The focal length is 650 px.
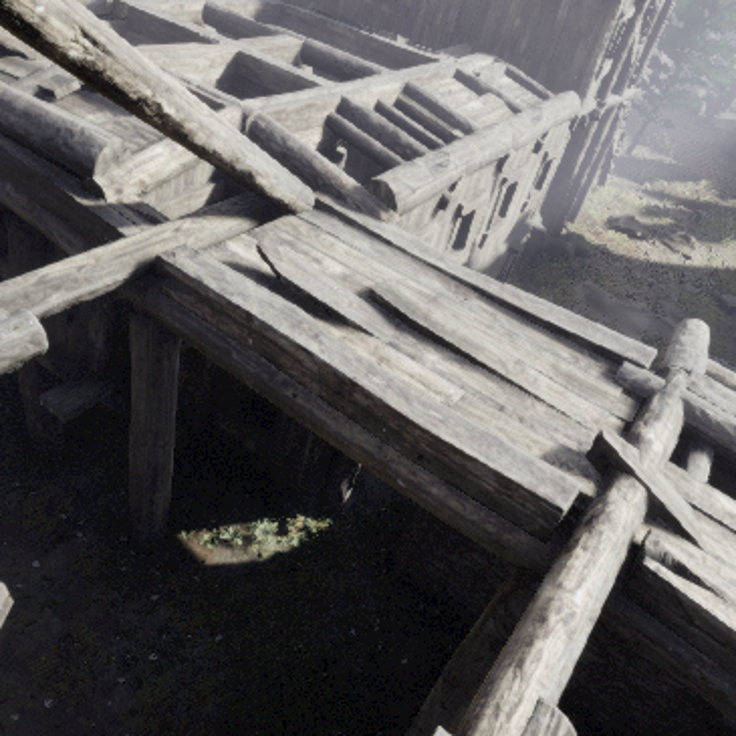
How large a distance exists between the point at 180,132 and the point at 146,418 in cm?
367

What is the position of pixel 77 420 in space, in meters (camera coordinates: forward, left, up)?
(11.31, 5.29, -0.95)

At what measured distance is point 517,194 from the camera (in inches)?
536

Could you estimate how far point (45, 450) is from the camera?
404 inches

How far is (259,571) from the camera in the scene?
9.94 meters

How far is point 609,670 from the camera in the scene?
29.0 ft

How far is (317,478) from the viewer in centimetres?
1043

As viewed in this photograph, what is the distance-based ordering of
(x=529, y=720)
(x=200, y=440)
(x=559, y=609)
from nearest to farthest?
(x=529, y=720), (x=559, y=609), (x=200, y=440)

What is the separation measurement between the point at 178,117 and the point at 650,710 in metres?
9.18

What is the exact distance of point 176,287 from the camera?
627 cm

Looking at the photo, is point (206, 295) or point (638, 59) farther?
point (638, 59)

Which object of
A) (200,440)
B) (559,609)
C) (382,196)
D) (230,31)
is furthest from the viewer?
(230,31)

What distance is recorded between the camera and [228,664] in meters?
8.83

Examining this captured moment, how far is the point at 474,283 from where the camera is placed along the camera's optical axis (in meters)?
7.28

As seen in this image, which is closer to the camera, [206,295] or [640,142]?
[206,295]

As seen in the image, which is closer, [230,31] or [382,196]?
[382,196]

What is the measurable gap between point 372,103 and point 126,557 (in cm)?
838

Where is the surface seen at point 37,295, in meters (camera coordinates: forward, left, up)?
(5.38, 2.87, 0.63)

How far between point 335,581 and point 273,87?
8.06 metres

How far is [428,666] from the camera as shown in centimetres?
963

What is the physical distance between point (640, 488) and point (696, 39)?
31233 mm

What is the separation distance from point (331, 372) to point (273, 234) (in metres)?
2.42

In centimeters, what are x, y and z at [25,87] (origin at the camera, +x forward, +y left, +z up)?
(779, 431, 351)
